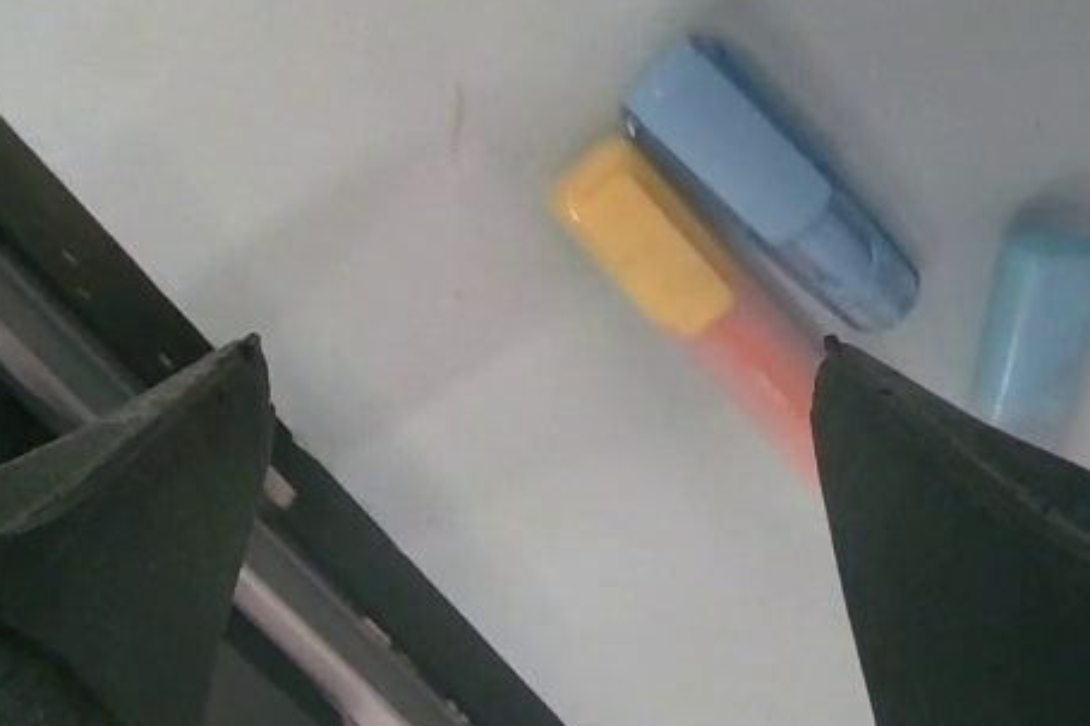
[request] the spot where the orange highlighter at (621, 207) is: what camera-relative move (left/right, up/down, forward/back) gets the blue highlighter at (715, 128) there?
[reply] 2.0 cm to the left, then 1.7 cm down, then 0.2 cm forward
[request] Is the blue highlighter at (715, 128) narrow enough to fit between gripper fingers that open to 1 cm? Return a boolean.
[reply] false
